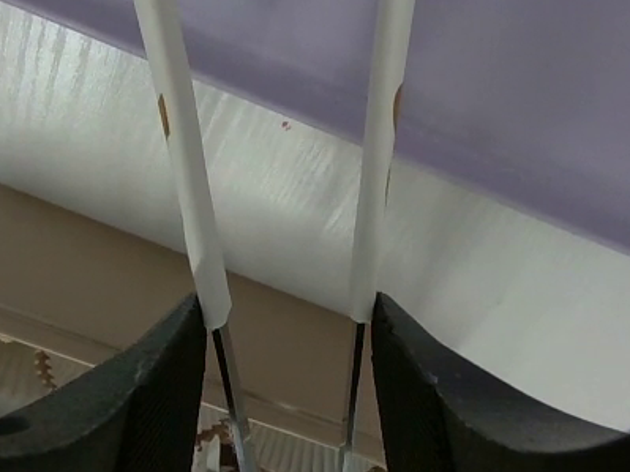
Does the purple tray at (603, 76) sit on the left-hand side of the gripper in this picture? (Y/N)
N.
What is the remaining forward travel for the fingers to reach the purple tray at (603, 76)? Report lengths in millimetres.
68 millimetres.
